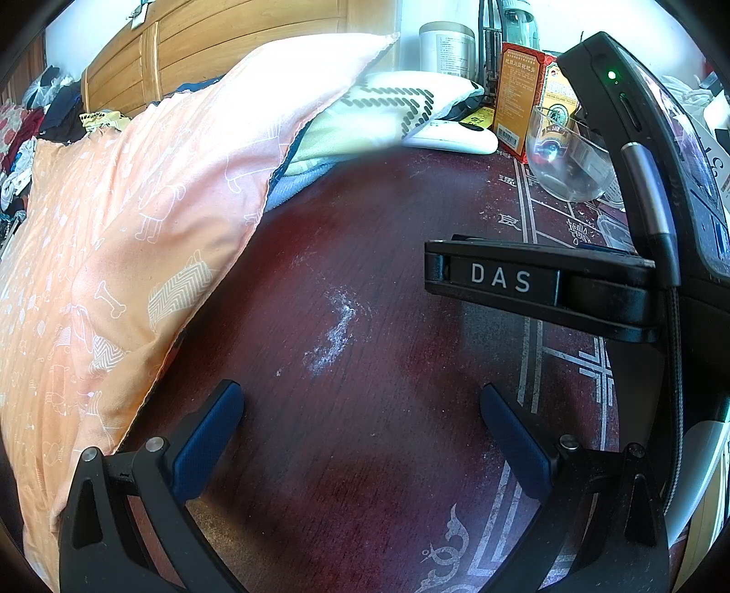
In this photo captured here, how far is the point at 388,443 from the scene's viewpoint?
10.4 centimetres

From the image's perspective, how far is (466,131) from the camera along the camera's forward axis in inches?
9.72

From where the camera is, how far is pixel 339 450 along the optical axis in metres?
0.10

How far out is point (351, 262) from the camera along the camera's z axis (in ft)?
0.53

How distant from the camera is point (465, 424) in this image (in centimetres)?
10.7

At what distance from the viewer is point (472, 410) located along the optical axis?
111 mm

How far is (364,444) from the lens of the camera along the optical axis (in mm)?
104
